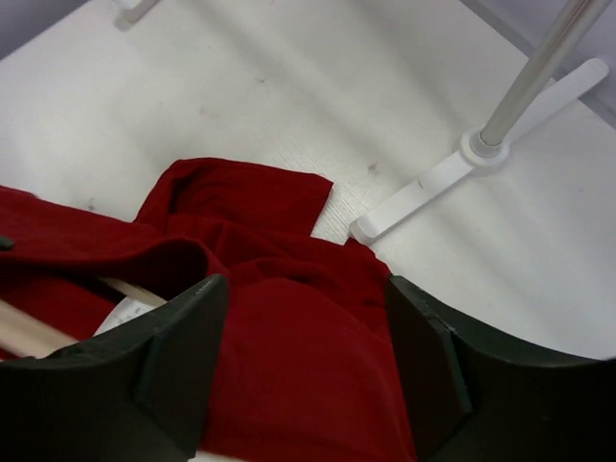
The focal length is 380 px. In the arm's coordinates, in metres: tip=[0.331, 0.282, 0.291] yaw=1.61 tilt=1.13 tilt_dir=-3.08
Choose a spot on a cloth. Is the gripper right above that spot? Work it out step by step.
Cloth: pixel (213, 231)
Going straight down, the gripper lands at: (321, 319)
Error right in the picture ≈ -0.115 m
Error up in the picture ≈ 0.092 m
Picture right, in the arm's axes = (cos(yaw), sin(yaw)) = (cos(1.61), sin(1.61)) = (-0.039, 0.999)
Picture up, in the arm's axes = (-sin(yaw), cos(yaw)) = (-0.999, -0.039)
Move = error right · picture right + error up · picture up = -0.115 · (-0.039, 0.999) + 0.092 · (-0.999, -0.039) = (-0.087, -0.118) m
New position = tip + move = (0.331, 0.282) + (-0.087, -0.118) = (0.244, 0.164) m
Distance to move = √((-0.087)² + (-0.118)²) = 0.147 m
Lined up (within 0.02 m)? 0.147 ≥ 0.02, so no
